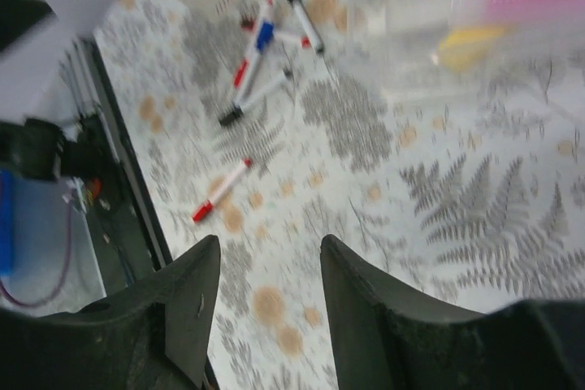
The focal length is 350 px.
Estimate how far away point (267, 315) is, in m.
0.373
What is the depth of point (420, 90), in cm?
30.7
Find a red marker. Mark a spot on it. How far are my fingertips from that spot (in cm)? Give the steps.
Where the fingertips would meet: pixel (269, 242), depth ~ 14.9 cm
Red marker: pixel (231, 180), depth ~ 41.4 cm
Ahead = object depth - fingertip depth = 41.4 - 14.9 = 26.5 cm
Right of the fingertips ~ -4.6 cm
Down from the fingertips ~ -4.0 cm
Total distance = sqrt(ahead**2 + right**2 + down**2) = sqrt(26.5**2 + (-4.6)**2 + (-4.0)**2) = 27.2 cm
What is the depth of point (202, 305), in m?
0.113
